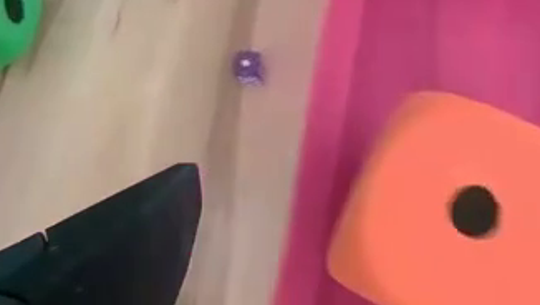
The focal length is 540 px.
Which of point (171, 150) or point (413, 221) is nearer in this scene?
point (413, 221)

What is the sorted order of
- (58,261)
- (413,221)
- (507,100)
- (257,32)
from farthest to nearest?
(257,32), (507,100), (413,221), (58,261)

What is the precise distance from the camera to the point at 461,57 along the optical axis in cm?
27.1

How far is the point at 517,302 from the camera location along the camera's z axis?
170 mm

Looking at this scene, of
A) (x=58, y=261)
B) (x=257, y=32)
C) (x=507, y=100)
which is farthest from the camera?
(x=257, y=32)

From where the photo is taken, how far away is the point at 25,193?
0.292 metres

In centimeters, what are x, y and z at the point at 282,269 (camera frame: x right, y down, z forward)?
(0.7, 5.5, 26.4)

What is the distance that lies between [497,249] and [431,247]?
22mm

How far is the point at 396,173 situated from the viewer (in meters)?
0.184

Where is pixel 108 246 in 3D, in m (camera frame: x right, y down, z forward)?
(-0.022, 0.012, 0.079)

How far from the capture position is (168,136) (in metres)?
0.287

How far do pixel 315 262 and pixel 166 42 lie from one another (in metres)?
0.141

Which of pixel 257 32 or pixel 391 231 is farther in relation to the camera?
pixel 257 32

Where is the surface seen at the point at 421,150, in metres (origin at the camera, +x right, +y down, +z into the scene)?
(0.053, -0.001, 0.184)

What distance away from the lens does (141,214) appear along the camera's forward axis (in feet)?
0.287

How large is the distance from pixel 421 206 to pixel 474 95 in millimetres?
111

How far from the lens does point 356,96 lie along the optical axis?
0.906ft

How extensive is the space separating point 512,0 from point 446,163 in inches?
5.67

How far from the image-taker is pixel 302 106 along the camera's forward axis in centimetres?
28.0

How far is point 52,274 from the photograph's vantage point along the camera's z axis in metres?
0.070

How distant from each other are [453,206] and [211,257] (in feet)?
0.433

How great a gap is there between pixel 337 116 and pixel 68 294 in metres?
0.215

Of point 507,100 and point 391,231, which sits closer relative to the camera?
point 391,231
